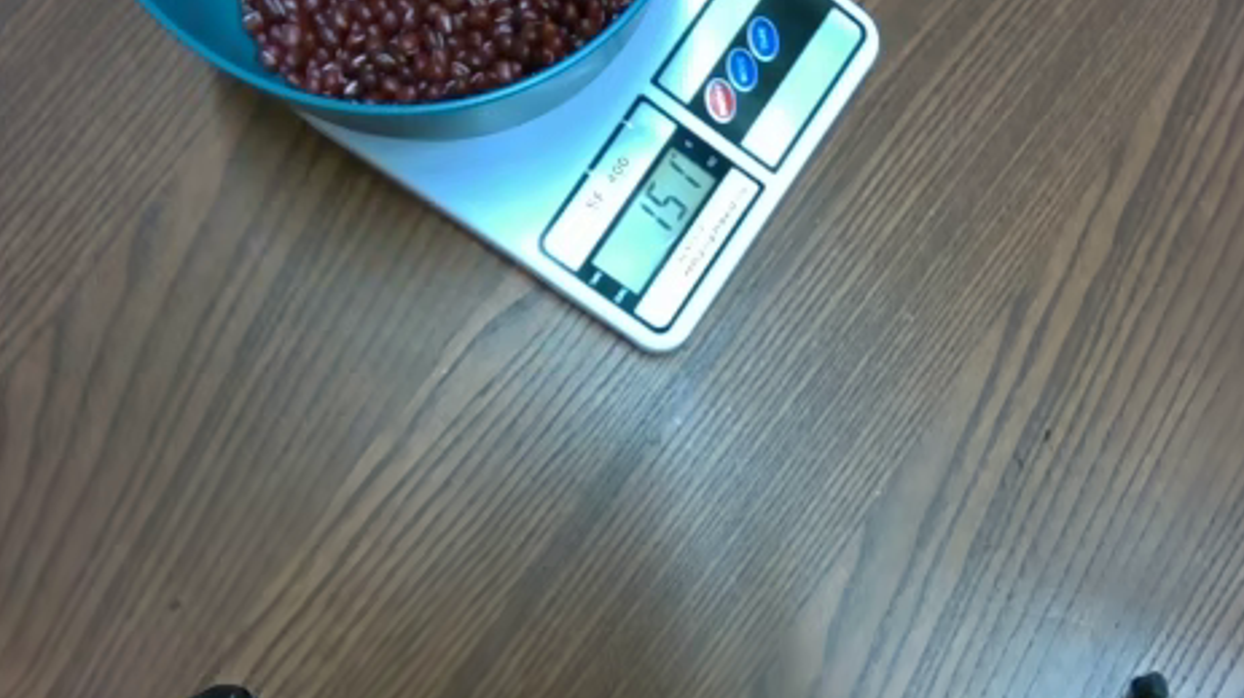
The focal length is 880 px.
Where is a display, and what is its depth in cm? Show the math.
Position in the image: (667, 202)
Edges: (616, 278), (694, 162)
Span in pixels = √((694 − 616)² + (278 − 162)²) = 140 px
True span ≈ 5.1 cm
Distance from the camera = focal length × true span / span in pixels = 880 × 5.1 / 140 = 32.1 cm
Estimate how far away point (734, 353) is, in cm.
33.0
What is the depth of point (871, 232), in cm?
33.8
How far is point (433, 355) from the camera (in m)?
0.320
